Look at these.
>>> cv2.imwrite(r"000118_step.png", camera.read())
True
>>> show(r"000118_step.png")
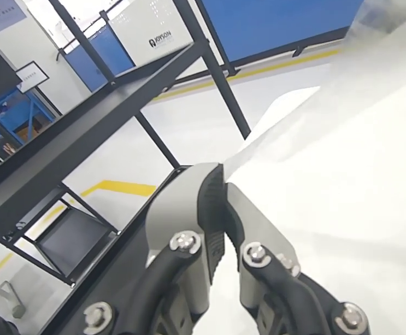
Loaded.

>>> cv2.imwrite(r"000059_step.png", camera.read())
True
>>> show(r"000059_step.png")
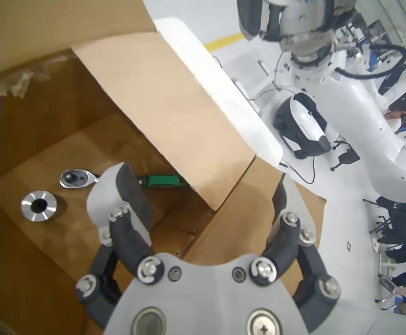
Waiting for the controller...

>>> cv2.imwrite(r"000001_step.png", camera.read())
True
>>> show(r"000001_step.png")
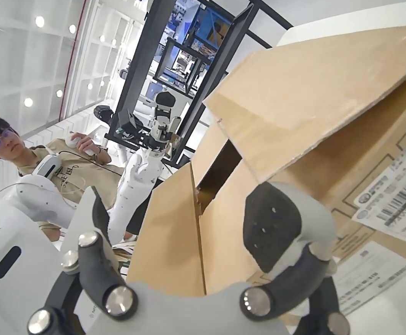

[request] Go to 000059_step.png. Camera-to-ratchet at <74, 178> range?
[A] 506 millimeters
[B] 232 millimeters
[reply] [B]
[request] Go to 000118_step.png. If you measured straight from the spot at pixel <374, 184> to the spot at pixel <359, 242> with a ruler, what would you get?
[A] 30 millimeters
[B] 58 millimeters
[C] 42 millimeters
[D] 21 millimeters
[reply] [B]
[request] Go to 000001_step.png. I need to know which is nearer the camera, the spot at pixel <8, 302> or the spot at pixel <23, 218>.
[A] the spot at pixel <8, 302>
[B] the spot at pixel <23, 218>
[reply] [A]
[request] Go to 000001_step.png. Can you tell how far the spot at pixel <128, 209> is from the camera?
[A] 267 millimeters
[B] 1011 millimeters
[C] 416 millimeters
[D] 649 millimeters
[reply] [D]
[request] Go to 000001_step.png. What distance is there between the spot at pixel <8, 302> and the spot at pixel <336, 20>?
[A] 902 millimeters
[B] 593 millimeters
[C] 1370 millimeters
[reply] [A]
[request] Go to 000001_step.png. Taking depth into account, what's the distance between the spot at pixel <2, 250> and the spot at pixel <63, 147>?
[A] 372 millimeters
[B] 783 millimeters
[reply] [B]
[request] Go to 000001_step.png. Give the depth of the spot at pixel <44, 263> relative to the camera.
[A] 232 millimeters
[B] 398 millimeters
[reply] [B]
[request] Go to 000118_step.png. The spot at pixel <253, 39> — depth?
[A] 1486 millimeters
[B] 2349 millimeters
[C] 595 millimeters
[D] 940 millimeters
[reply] [B]
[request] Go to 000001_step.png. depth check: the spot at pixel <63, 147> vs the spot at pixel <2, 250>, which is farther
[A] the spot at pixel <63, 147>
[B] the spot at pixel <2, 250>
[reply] [A]
